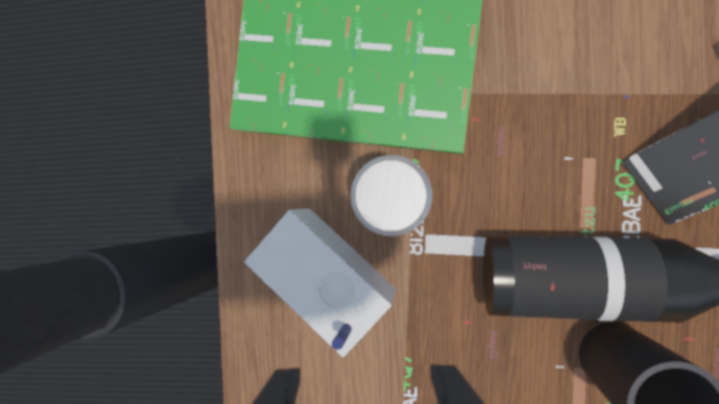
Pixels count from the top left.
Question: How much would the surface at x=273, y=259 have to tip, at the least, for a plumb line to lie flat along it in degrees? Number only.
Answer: 90

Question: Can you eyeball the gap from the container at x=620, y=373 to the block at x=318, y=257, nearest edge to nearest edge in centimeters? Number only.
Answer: 16.8

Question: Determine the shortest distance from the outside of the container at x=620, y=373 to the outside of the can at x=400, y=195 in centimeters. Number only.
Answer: 17.6

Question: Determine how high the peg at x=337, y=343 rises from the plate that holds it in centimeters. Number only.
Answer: 3.7

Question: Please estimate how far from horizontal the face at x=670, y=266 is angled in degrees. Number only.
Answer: 27

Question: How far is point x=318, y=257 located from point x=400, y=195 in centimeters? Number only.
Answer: 11.1

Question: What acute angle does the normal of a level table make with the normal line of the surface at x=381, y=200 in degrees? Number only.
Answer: 0

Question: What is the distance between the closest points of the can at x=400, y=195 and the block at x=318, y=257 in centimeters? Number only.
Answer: 4.2

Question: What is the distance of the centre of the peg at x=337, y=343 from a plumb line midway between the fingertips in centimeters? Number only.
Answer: 6.7

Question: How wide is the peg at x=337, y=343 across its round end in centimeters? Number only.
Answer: 0.9

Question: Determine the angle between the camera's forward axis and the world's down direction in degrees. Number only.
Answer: 8

